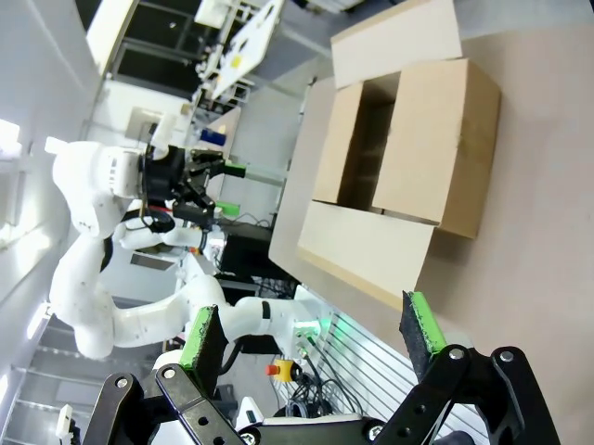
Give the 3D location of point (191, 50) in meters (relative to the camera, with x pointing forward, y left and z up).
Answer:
(5.222, 1.874, 3.185)

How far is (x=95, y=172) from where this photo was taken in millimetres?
480

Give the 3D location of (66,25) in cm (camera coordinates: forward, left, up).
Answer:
(258.4, 253.7, 224.9)

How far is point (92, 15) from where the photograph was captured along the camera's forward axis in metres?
4.160

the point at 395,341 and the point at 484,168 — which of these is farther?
the point at 395,341

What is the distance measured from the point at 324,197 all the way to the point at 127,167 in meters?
0.369

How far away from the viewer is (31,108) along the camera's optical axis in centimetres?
246.6

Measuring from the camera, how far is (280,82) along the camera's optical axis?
3.530 meters

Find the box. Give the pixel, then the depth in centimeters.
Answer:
(436, 139), 42.9 centimeters

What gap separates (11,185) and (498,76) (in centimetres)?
367.9

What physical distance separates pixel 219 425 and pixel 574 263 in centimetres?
43.6

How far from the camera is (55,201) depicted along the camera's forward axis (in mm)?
3937

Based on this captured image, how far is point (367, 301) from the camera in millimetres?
659

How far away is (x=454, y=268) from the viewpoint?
1.613ft

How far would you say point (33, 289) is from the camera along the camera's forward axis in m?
3.361

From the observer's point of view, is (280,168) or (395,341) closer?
(395,341)

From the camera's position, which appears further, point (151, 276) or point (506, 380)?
point (151, 276)

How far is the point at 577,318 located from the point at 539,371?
0.276 ft
